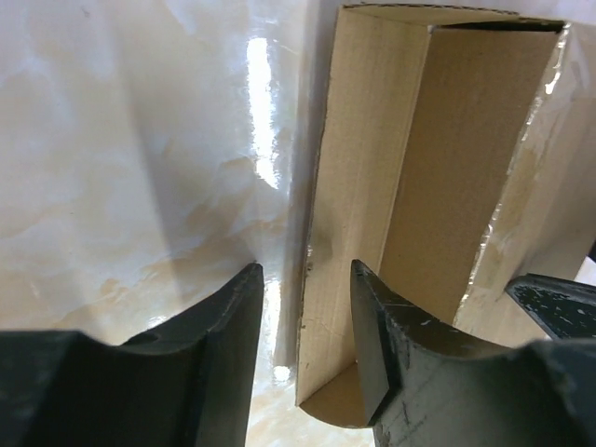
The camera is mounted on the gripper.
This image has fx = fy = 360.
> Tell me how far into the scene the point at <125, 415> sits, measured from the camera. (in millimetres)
49
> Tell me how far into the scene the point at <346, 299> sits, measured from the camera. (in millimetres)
183
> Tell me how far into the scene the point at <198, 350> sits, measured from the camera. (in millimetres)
70
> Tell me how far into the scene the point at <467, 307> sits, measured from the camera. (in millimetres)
149
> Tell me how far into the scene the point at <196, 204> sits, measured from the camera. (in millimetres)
126
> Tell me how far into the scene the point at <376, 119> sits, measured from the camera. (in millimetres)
141
